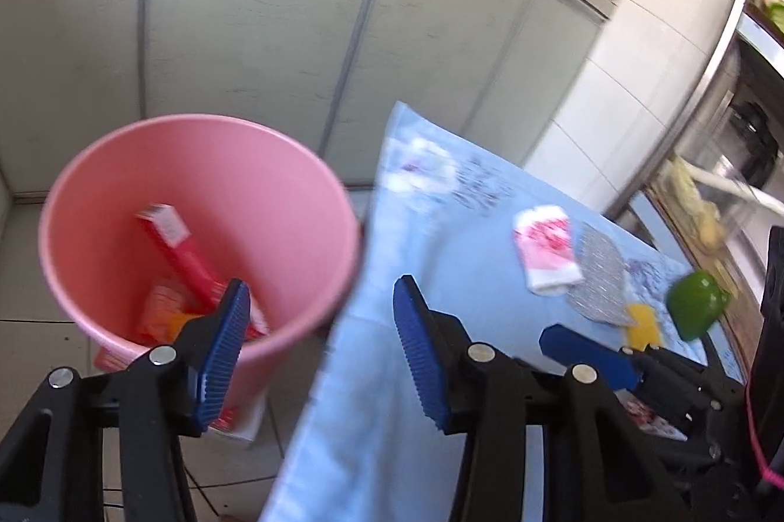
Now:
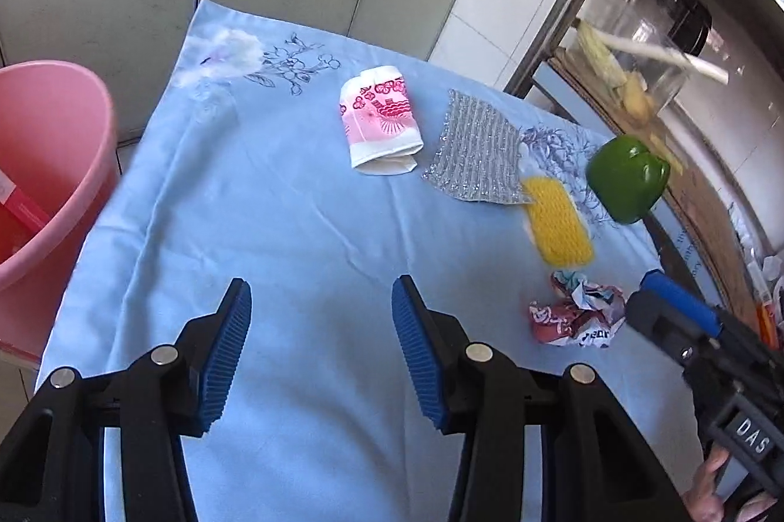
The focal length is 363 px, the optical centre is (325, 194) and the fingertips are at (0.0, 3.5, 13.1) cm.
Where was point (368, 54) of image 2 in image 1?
[529, 184]
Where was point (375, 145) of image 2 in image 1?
[546, 273]
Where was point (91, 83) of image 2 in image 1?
[306, 159]
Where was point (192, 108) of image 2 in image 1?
[414, 218]
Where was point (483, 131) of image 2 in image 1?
[604, 261]
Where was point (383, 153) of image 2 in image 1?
[552, 281]
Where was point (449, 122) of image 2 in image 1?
[583, 252]
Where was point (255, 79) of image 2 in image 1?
[457, 198]
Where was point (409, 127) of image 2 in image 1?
[570, 261]
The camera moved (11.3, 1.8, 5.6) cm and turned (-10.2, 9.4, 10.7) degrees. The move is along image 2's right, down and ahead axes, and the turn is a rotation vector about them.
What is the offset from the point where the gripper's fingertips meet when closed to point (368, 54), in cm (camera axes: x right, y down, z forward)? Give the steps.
In image 1: (529, 184)
Lens distortion: too large to triangulate
Depth by eye ≈ 32.3 cm
Right of the camera ≈ 4.1 cm
Down from the camera ≈ -13.3 cm
From the fingertips = (right, down, depth) - fingertips = (4.1, -13.3, 32.3) - (0.0, 3.5, 13.1) = (4.1, -16.8, 19.2) cm
Would the fingertips close on that exact spot? no
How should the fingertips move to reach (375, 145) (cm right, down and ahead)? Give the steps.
In image 1: (546, 273)
Lens distortion: too large to triangulate
Depth by eye ≈ 23.0 cm
Right of the camera = (x - centre x) · depth / focal length = (375 - 325) · 23.0 / 363 = 3.2 cm
Down from the camera = (y - centre y) · depth / focal length = (145 - 194) · 23.0 / 363 = -3.1 cm
From the fingertips = (right, down, depth) - fingertips = (3.2, -3.1, 23.0) - (0.0, 3.5, 13.1) = (3.2, -6.6, 9.9) cm
Would the fingertips close on that exact spot? no
